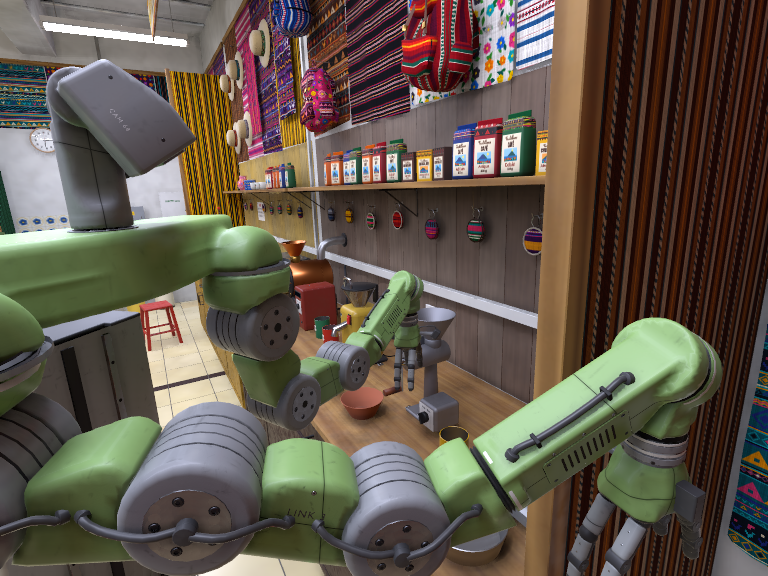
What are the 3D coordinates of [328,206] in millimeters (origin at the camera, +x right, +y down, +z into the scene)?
(-369, -542, 2750)

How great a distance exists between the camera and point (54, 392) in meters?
0.524

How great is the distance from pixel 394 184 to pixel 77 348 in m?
1.239

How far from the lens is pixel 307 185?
9.940ft

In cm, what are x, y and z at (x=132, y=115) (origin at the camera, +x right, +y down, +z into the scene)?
(-24.5, -16.8, 40.2)

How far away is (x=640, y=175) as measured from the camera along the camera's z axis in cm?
55.2

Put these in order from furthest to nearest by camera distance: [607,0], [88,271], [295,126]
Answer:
[295,126]
[607,0]
[88,271]

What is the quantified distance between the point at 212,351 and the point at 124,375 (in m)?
4.045

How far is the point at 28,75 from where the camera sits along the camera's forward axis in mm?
5051

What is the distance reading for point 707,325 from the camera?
0.742m

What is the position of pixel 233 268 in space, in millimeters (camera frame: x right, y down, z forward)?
(-219, -28, 602)

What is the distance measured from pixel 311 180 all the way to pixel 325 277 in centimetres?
82.4

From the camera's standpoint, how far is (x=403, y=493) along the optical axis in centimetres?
34.9

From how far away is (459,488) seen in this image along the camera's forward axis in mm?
368

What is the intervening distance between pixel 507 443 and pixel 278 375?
1.390 ft

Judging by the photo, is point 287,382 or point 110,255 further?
point 287,382

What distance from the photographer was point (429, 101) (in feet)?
5.530

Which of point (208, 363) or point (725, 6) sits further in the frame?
point (208, 363)

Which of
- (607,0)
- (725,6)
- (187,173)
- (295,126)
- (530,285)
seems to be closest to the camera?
(607,0)

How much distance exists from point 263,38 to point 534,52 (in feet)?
8.970

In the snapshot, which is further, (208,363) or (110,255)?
(208,363)

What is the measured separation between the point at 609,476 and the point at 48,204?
6.884m

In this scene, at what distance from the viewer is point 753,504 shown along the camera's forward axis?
2.995ft
